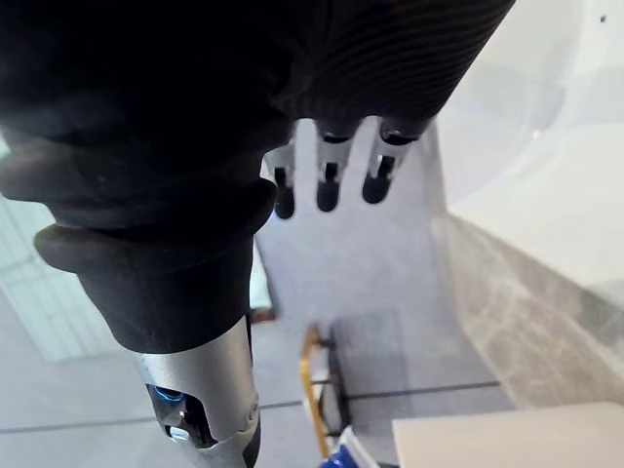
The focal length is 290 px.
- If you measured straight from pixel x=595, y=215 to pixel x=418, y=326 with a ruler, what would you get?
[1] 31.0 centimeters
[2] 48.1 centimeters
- 1
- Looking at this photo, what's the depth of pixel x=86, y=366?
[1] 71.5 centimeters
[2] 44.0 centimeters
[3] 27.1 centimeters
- 1
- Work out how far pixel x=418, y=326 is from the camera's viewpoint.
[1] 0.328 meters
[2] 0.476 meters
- 2
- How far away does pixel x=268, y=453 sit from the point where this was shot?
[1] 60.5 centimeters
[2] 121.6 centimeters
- 1
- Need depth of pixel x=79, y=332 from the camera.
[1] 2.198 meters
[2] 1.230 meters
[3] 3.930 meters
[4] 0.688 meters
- 4
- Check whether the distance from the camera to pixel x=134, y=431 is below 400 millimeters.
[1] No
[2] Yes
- 1
